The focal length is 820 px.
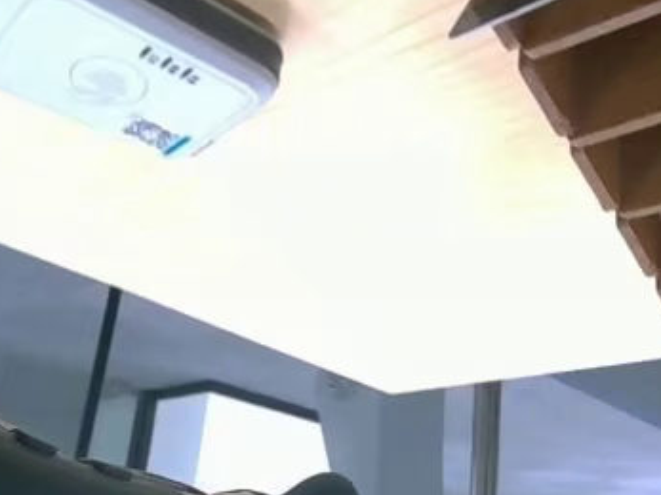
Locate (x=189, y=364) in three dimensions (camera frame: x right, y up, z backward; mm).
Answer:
(-544, -470, -3338)

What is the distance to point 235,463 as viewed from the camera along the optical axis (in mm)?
3341

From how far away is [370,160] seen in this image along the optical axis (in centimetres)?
41.5

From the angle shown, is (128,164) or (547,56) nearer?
(547,56)

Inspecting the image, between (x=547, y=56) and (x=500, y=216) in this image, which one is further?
(x=500, y=216)

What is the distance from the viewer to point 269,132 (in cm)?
40.5

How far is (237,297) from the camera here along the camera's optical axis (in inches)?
23.83

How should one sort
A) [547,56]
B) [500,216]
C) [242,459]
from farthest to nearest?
[242,459] → [500,216] → [547,56]

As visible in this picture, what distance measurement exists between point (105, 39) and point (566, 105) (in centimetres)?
18.3

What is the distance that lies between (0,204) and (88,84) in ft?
0.662

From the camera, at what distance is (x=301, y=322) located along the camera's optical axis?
64.0 cm

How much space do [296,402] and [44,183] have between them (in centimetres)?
321.2

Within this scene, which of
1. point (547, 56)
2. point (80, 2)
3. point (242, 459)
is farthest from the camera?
point (242, 459)

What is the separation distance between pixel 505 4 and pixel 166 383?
3602mm

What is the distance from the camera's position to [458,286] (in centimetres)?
54.1

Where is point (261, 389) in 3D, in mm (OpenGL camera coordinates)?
(-279, -603, -3502)

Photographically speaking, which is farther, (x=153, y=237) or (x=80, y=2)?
(x=153, y=237)

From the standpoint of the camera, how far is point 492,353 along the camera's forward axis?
2.144 ft

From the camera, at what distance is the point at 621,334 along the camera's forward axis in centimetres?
58.7

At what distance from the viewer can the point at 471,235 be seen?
0.474 metres

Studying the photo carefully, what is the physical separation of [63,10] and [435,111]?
0.500 feet

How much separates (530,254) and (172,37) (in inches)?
10.18

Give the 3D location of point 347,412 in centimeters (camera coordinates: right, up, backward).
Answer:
(3.6, -32.1, -159.0)
